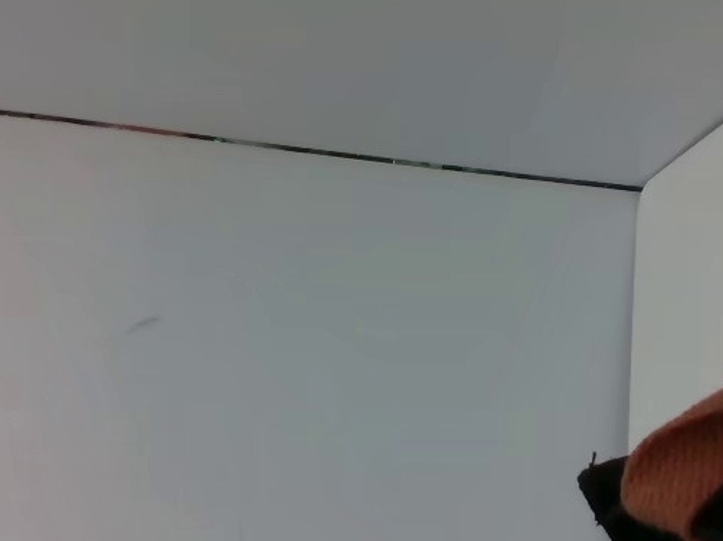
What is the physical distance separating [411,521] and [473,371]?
13.6cm

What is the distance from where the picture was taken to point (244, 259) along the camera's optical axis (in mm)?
749

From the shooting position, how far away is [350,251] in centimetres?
75.7

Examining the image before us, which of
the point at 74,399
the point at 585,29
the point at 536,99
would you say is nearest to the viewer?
the point at 585,29

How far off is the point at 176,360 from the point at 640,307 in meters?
0.40

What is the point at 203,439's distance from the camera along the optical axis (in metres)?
0.72

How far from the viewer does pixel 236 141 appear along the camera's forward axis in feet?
2.52

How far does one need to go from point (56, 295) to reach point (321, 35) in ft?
1.07

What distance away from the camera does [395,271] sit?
2.482 ft

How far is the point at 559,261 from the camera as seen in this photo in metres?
0.77

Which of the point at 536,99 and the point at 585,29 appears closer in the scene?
the point at 585,29

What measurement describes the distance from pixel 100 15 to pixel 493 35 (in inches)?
9.99

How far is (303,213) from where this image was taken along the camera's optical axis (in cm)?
75.9

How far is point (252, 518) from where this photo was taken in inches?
28.07

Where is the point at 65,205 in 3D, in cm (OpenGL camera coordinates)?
(-24.5, 5.4, -74.7)

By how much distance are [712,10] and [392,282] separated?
35.0cm

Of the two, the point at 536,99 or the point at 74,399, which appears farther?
the point at 74,399

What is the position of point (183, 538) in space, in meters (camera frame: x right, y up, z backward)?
(-0.142, -0.216, -0.707)

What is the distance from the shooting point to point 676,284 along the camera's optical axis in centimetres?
67.7

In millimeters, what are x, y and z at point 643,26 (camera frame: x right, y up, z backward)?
(167, 145, -519)

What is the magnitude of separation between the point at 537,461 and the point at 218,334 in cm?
29.2

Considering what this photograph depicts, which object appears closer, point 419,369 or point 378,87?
point 378,87

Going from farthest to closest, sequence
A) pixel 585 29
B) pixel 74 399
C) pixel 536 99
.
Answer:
pixel 74 399 → pixel 536 99 → pixel 585 29
